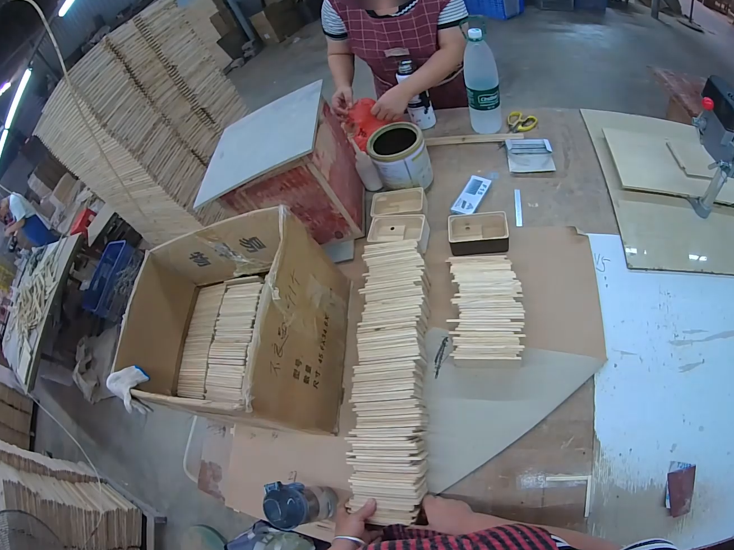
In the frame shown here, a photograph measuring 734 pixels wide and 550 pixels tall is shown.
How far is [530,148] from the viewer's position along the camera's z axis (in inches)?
31.96

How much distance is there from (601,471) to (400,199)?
0.735 m

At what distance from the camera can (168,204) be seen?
146.0cm

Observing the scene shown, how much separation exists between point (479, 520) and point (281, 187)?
697 millimetres

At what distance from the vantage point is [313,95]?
70.0 centimetres

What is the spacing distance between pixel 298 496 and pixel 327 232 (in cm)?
58.2

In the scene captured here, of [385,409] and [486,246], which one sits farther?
[486,246]

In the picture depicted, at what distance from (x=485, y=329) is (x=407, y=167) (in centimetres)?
40.0

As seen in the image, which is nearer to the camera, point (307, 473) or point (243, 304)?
point (307, 473)

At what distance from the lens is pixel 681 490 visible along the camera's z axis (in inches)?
12.64

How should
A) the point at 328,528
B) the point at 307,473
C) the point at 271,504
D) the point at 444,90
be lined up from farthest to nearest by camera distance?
the point at 444,90
the point at 307,473
the point at 328,528
the point at 271,504

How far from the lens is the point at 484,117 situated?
2.915ft

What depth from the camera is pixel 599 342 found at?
1.750ft

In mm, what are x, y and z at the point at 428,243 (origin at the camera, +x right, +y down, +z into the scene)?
(138, -74, 778)

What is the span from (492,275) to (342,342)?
1.085 ft

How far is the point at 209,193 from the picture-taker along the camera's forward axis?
2.148 ft

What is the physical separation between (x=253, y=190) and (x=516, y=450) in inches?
28.38

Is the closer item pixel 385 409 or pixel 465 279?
pixel 385 409

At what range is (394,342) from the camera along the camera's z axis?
2.052ft

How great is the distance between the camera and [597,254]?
61.7cm

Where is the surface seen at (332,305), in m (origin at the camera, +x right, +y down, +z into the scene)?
(-0.070, 0.060, 0.687)

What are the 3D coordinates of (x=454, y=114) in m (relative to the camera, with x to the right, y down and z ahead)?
(0.255, -0.502, 0.960)

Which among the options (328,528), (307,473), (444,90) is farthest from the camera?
(444,90)
